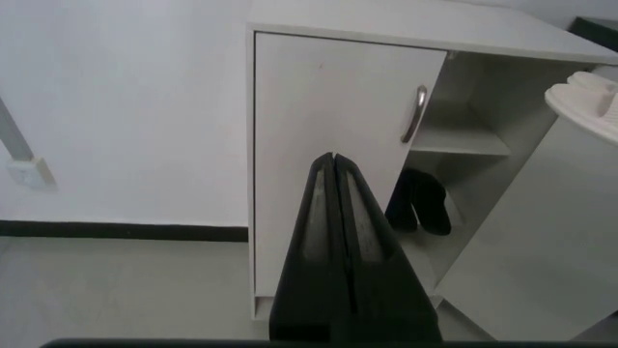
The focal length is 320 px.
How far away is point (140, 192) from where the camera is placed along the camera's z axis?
718mm

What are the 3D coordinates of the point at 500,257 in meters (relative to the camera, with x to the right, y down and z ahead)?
(0.334, 0.137, 0.538)

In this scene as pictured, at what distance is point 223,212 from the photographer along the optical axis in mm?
774

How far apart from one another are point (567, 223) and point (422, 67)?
0.330m

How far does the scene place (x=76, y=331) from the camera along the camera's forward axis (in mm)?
655

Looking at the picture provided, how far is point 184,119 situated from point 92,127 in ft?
0.594

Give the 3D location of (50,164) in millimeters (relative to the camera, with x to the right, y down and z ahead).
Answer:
(-538, -28, 656)

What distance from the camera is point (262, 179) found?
0.408 m

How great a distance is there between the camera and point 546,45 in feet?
1.117

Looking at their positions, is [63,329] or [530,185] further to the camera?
[63,329]

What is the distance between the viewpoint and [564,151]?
411 mm

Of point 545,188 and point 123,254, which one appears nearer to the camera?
point 545,188

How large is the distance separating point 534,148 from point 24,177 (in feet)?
3.075

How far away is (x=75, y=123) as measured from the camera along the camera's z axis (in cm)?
59.8

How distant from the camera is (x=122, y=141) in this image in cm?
63.0

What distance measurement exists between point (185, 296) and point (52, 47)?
1.803 feet

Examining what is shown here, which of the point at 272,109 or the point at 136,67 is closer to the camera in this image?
the point at 272,109

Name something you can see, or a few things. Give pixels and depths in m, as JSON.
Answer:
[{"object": "shelf", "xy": [459, 143], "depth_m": 0.489}]
